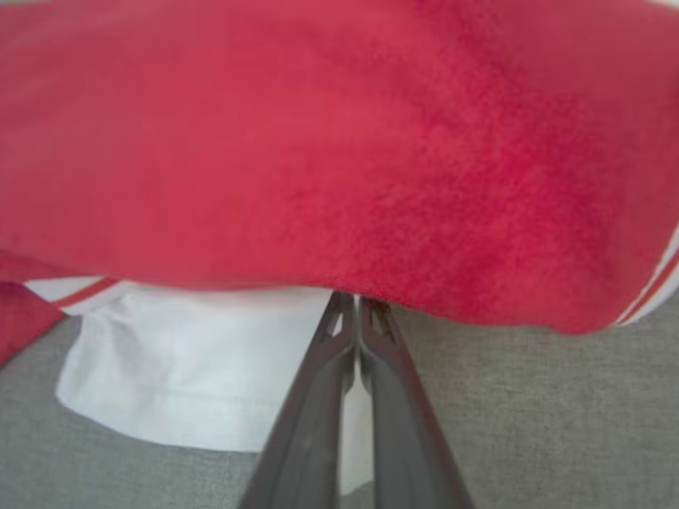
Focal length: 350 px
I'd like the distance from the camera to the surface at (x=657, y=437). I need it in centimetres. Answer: 9.4
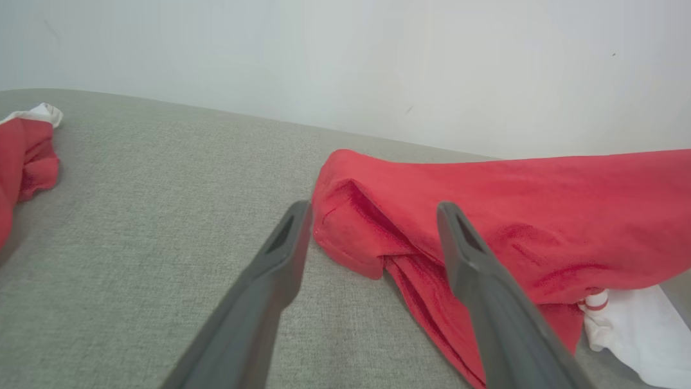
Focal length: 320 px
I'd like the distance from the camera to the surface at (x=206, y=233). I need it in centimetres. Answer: 21.7
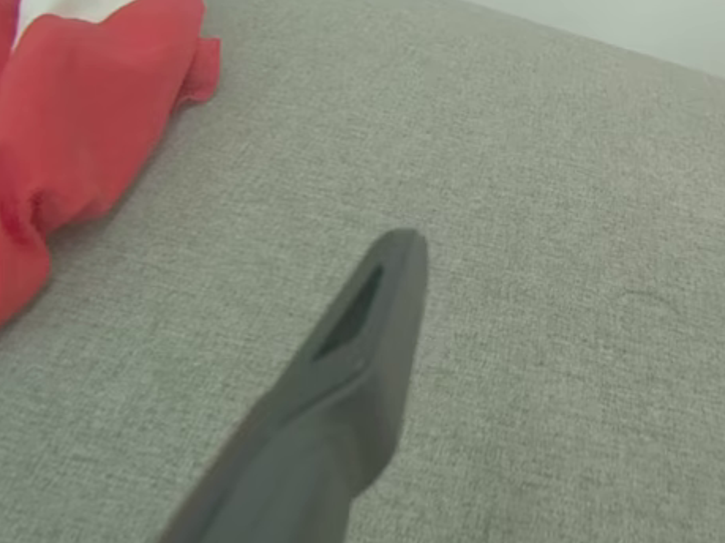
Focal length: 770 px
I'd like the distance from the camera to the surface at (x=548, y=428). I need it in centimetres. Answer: 20.8
